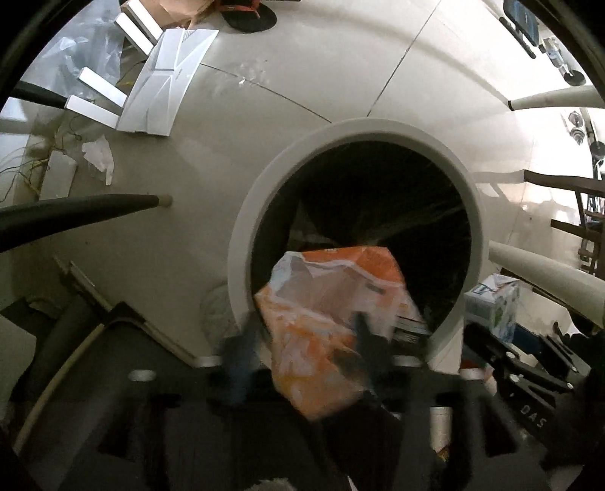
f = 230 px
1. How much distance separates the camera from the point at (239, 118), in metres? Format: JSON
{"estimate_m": 0.384}
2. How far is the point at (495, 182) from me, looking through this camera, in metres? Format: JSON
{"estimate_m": 0.487}
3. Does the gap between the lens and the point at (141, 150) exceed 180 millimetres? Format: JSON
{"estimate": true}
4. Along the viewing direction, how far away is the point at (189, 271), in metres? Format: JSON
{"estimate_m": 0.448}
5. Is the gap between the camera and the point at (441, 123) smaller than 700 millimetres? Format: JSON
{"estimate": true}
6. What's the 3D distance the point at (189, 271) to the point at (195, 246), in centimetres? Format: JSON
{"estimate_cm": 5.8}
